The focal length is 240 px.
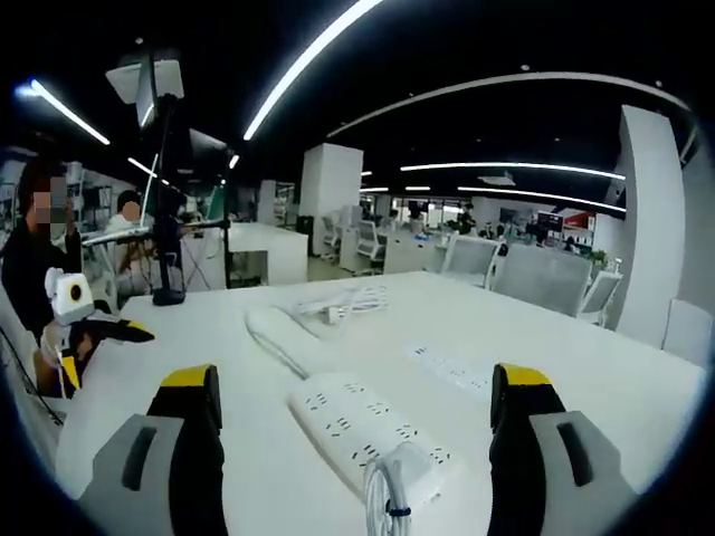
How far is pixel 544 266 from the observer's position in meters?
0.750

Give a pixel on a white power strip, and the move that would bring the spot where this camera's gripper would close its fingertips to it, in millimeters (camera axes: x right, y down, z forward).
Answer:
(358, 430), offset (-10, 107, 63)

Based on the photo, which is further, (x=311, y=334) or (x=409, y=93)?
(x=409, y=93)

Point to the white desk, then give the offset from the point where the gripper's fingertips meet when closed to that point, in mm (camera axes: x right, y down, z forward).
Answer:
(251, 391), offset (-150, 111, 131)

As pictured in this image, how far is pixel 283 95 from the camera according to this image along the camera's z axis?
2.405m

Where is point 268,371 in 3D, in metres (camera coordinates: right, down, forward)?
(-0.131, 0.158, 0.310)

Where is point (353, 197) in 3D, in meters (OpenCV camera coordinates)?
(-0.061, -1.448, 4.794)

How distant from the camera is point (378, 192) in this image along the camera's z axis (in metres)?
5.094

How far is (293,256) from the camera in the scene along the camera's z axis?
2158 millimetres

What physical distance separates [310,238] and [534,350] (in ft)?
15.185

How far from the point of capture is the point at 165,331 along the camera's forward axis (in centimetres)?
33.5

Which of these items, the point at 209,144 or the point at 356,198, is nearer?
the point at 209,144

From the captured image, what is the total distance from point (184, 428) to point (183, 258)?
205.4 centimetres

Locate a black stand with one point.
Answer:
(168, 223)

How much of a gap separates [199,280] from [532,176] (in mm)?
5359

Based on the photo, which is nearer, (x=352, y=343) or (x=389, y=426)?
(x=389, y=426)

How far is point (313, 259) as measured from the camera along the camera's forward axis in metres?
4.544

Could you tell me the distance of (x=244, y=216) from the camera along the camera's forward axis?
487.5 centimetres

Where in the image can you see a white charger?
(404, 475)

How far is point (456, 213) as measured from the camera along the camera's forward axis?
14.102 feet

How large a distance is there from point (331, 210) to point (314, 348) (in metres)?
4.456
